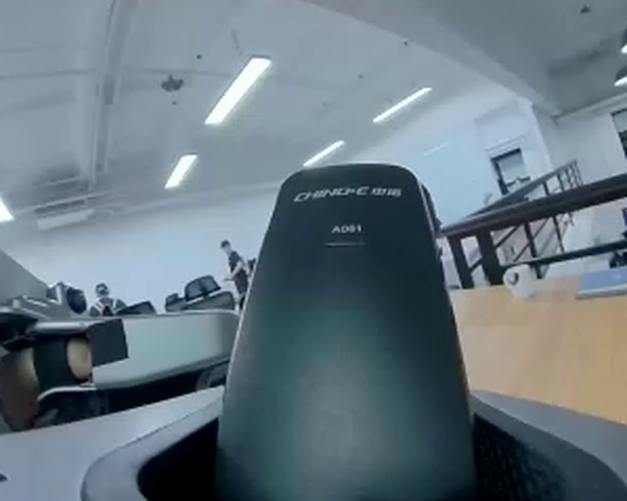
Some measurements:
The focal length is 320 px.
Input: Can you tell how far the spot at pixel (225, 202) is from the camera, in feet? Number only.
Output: 20.8
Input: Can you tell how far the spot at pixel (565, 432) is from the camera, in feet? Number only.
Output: 0.2
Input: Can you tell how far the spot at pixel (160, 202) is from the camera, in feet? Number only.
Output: 18.3
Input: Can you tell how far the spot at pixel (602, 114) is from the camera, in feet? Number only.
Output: 14.3
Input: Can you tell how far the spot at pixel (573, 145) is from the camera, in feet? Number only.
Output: 15.8
